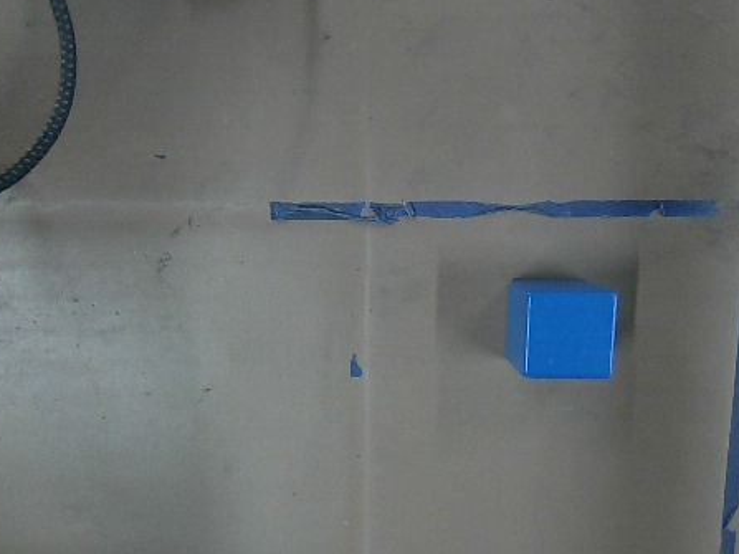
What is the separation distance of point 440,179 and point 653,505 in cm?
24.7

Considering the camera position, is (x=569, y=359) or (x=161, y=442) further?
(x=161, y=442)

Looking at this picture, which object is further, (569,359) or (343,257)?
(343,257)

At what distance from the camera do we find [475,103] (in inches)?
17.89

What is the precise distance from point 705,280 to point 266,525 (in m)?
0.310

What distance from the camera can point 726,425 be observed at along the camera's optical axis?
0.481 metres

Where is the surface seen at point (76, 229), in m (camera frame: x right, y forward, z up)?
(-0.174, 0.456, 0.029)

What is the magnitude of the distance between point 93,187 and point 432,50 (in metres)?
0.213

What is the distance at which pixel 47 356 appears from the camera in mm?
464

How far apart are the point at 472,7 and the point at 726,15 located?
0.146 meters

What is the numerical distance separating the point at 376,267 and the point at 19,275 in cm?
21.5

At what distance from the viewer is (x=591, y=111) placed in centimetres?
45.7

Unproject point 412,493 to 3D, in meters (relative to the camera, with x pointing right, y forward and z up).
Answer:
(0.027, 0.481, -0.137)

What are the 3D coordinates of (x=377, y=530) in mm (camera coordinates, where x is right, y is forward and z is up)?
(5, 483, -161)

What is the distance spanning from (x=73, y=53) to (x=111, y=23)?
0.092 feet

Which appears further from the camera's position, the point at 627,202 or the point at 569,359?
the point at 627,202

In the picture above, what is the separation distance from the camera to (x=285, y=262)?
0.462 meters

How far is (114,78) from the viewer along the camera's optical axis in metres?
0.447

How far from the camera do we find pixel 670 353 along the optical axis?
475 millimetres

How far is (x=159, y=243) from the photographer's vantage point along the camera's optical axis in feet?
1.504

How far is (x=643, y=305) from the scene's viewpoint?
1.545 ft
